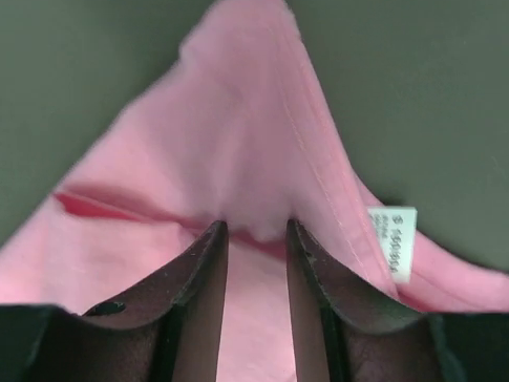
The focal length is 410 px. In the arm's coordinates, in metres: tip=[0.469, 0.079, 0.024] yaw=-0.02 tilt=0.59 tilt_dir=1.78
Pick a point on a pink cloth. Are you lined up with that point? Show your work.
Pink cloth: at (235, 148)
Where the gripper would land: (256, 228)
Offset right in the picture ≈ -0.008 m
Offset up in the picture ≈ 0.030 m
Picture right, in the arm's axes = (cos(yaw), sin(yaw)) = (cos(-0.02), sin(-0.02)) = (1.000, -0.020)
Picture up, in the arm's axes = (-sin(yaw), cos(yaw)) = (0.020, 1.000)
Move = offset right * picture right + offset up * picture up = -0.008 * (1.000, -0.020) + 0.030 * (0.020, 1.000) = (-0.007, 0.030) m
Target = tip + move = (0.469, 0.079) + (-0.007, 0.030) = (0.462, 0.109) m
Length of the move = sqrt((-0.007)^2 + 0.030^2) = 0.031 m
Lined up (within 0.02 m)? 0.031 >= 0.02, so no
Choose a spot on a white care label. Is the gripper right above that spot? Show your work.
White care label: at (394, 242)
Where the gripper would land: (256, 228)
Offset right in the picture ≈ 0.049 m
Offset up in the picture ≈ -0.003 m
Picture right, in the arm's axes = (cos(yaw), sin(yaw)) = (cos(-0.02), sin(-0.02)) = (1.000, -0.020)
Picture up, in the arm's axes = (-sin(yaw), cos(yaw)) = (0.020, 1.000)
Move = offset right * picture right + offset up * picture up = 0.049 * (1.000, -0.020) + (-0.003) * (0.020, 1.000) = (0.049, -0.004) m
Target = tip + move = (0.469, 0.079) + (0.049, -0.004) = (0.518, 0.075) m
Length of the move = sqrt(0.049^2 + (-0.004)^2) = 0.049 m
Lined up (within 0.02 m)? 0.049 >= 0.02, so no
